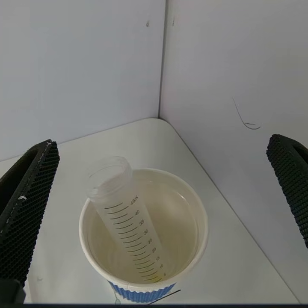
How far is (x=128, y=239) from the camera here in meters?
0.17

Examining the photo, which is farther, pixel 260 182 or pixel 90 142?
pixel 90 142

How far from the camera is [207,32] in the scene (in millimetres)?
222

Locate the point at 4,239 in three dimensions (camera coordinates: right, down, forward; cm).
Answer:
(-4.0, 2.3, 7.3)

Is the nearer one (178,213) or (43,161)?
(43,161)

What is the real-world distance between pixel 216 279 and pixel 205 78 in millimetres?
172

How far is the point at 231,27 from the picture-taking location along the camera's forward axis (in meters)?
0.20

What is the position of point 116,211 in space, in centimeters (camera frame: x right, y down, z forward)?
(-2.4, 3.7, 17.8)

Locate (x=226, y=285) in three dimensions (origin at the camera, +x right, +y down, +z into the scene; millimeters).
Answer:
(61, 109, 233)

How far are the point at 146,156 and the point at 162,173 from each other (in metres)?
0.13

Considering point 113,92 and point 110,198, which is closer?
point 110,198

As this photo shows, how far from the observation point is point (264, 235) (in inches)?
9.46

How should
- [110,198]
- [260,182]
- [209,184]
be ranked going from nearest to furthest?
1. [110,198]
2. [260,182]
3. [209,184]

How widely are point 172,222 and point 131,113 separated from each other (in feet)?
0.64

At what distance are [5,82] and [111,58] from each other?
102 millimetres

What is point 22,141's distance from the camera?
302 mm

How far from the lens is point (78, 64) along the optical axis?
0.876 ft

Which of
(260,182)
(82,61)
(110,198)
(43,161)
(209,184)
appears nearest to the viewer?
(43,161)

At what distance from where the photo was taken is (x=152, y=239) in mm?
174

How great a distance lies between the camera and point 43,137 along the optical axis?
31.1 cm

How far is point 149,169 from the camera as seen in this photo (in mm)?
194

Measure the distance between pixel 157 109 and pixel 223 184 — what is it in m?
0.14

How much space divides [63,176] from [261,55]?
22.2 cm
